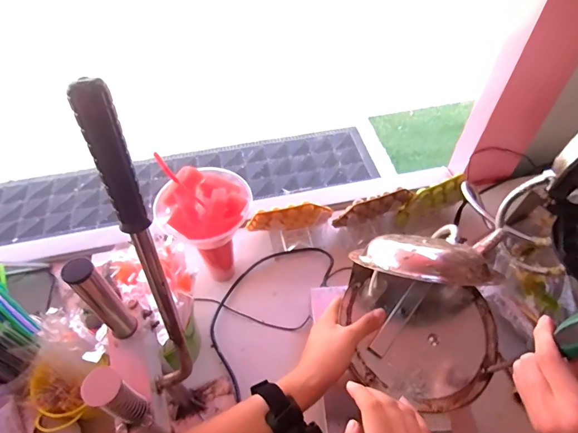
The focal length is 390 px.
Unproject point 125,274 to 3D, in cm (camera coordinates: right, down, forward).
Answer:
(-22.9, 8.1, 54.8)

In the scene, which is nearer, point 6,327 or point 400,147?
point 6,327

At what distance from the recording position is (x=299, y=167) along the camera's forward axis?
238.8 centimetres

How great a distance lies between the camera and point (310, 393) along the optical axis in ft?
1.416

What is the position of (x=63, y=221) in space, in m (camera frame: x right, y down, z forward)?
(-1.216, 0.025, 2.112)

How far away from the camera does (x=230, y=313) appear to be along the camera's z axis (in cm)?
78.4

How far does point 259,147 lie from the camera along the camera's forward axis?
8.239ft

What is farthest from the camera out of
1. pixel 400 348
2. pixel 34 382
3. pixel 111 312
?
pixel 34 382

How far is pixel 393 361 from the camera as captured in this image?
0.475 meters

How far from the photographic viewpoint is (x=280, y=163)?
2.394 metres

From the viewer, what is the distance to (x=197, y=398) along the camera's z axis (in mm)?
657

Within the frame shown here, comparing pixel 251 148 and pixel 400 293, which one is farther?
pixel 251 148

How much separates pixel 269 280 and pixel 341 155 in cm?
174.2

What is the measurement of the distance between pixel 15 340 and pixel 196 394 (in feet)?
0.938

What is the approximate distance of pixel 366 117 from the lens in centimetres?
266.1

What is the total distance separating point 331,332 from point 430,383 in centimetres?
19.3

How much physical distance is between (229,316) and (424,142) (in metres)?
2.146

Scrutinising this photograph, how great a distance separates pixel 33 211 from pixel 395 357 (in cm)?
225.8

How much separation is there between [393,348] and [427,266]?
0.115 m

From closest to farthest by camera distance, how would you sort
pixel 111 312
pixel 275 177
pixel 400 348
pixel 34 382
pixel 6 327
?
pixel 111 312 → pixel 400 348 → pixel 6 327 → pixel 34 382 → pixel 275 177

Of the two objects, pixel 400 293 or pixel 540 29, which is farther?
pixel 540 29

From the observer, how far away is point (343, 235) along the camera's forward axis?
876 millimetres

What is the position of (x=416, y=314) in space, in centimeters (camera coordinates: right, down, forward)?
(16.3, 12.5, 50.0)
